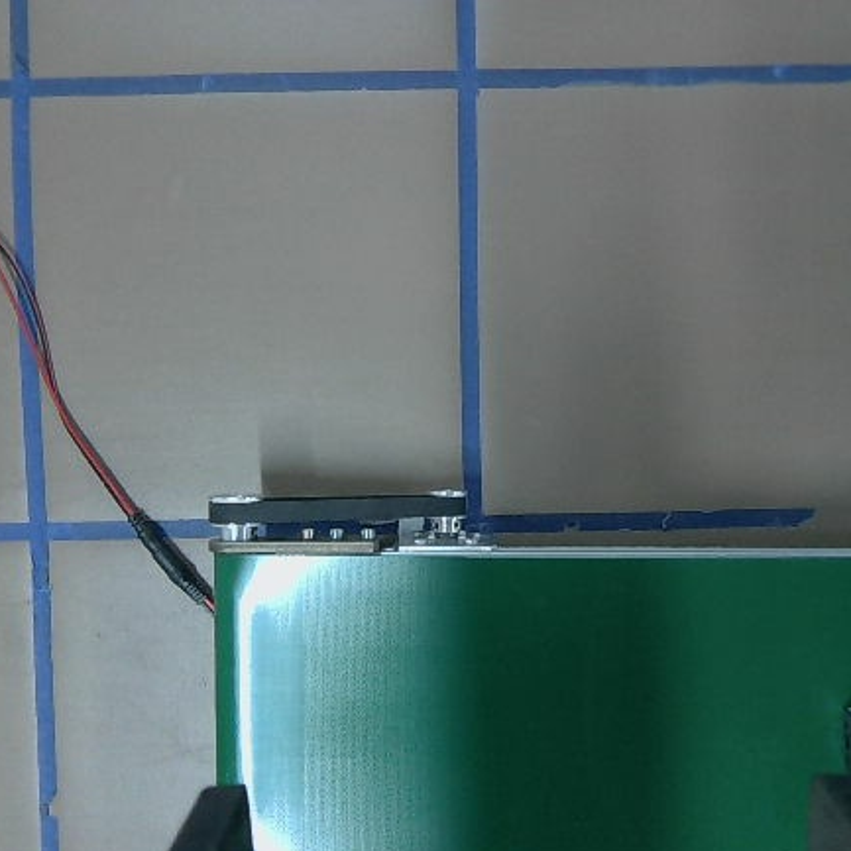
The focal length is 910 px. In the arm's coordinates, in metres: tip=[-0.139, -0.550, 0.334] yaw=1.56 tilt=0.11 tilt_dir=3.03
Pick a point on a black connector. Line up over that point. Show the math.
Black connector: pixel (181, 572)
Going straight down, the gripper lands at: (477, 592)
Error right in the picture ~ -0.159 m
Error up in the picture ~ 0.003 m
Picture right, in the arm's axes = (cos(yaw), sin(yaw)) = (cos(1.56), sin(1.56)) = (0.011, 1.000)
Picture up, in the arm's axes = (-sin(yaw), cos(yaw)) = (-1.000, 0.011)
Move = error right * picture right + error up * picture up = -0.159 * (0.011, 1.000) + 0.003 * (-1.000, 0.011) = (-0.005, -0.159) m
Target = tip + move = (-0.139, -0.550) + (-0.005, -0.159) = (-0.144, -0.709) m
Length of the move = sqrt((-0.005)**2 + (-0.159)**2) = 0.159 m
Lined up before moving (within 0.02 m)? 0.159 >= 0.02, so no
